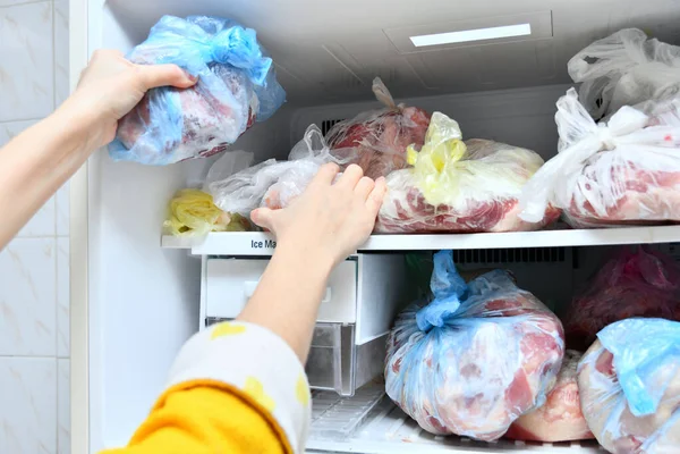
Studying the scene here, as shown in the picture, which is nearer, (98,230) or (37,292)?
(98,230)

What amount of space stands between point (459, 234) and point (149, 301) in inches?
15.6

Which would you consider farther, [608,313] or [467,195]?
[608,313]

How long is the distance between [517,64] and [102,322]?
0.64 meters

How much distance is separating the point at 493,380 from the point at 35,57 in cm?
106

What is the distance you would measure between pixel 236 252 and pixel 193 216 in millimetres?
81

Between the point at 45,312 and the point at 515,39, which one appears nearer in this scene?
the point at 515,39

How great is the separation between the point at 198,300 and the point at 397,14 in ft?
1.59

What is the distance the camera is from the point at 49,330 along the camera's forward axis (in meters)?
1.23

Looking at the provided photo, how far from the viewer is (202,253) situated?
0.79 meters

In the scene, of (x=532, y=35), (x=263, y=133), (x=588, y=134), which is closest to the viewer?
(x=588, y=134)

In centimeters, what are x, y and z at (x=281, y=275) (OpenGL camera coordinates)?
(-5, -4, -52)

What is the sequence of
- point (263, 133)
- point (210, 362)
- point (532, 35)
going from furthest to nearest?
1. point (263, 133)
2. point (532, 35)
3. point (210, 362)

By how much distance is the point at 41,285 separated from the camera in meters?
1.23

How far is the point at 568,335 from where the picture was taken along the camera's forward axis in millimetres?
854

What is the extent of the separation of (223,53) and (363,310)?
1.11 ft

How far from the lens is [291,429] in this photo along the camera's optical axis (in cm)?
39

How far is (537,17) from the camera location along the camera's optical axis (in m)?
0.72

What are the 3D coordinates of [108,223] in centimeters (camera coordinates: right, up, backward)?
(-27, 0, -74)

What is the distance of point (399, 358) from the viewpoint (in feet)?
2.56

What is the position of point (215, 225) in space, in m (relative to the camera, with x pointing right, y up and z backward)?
(-0.16, 0.00, -0.81)

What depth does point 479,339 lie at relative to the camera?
0.71 m

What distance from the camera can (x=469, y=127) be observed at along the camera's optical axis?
106cm
